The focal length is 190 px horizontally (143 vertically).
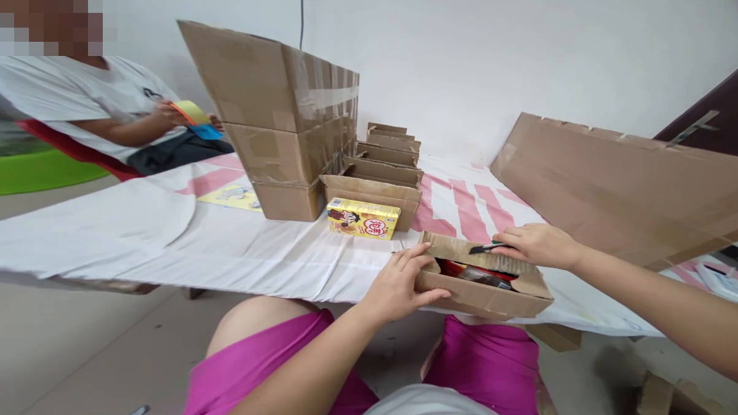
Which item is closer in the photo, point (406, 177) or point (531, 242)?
point (531, 242)

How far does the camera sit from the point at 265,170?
441mm

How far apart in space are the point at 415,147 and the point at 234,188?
614mm

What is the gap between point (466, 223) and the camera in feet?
1.885

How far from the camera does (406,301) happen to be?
264 millimetres

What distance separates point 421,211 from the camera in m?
0.619

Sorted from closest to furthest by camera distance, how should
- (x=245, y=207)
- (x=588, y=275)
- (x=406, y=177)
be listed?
(x=588, y=275) < (x=406, y=177) < (x=245, y=207)

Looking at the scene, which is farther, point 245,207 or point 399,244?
point 245,207

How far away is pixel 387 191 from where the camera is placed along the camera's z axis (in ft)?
1.399

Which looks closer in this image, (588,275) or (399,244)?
(588,275)

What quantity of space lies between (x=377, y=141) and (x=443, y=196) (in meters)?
0.366

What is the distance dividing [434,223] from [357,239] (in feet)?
0.772

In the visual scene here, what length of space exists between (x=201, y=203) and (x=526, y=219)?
1008 millimetres

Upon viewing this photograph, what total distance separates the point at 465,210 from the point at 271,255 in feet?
1.914

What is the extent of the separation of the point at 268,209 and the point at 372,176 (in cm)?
26.1

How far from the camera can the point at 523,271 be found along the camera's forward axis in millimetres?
281

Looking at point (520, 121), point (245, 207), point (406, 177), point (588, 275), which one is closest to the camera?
point (588, 275)

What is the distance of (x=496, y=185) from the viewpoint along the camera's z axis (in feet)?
2.914

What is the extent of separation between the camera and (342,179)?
0.433 m

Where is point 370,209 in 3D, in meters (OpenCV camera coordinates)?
(0.006, 0.005, 0.444)

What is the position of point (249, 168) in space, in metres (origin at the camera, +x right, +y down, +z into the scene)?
(-0.220, -0.098, 0.442)

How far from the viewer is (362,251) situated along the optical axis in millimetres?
472

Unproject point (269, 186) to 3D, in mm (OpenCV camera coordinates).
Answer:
(-201, -58, 474)
